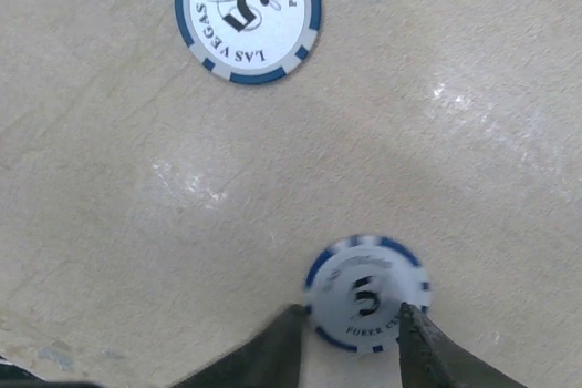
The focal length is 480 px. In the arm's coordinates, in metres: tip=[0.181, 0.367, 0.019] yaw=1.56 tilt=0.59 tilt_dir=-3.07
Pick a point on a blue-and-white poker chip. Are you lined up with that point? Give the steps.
Blue-and-white poker chip: pixel (366, 277)
Spot straight below the gripper: (352, 310)
Gap right in the image ≈ 0.005 m
Gap up in the image ≈ 0.011 m
Image right, in the arm's axes = (cos(yaw), sin(yaw)) = (cos(1.56), sin(1.56)) = (0.011, 1.000)
Image up, in the arm's axes = (-sin(yaw), cos(yaw)) = (-1.000, 0.011)
Move = gap right * image right + gap up * image up = 0.005 * (0.011, 1.000) + 0.011 * (-1.000, 0.011) = (-0.011, 0.005) m
Target = tip + move = (0.181, 0.367) + (-0.011, 0.005) = (0.170, 0.372) m
Distance to move = sqrt((-0.011)^2 + 0.005^2) = 0.012 m
Lined up (within 0.02 m)? 0.012 < 0.02, so yes
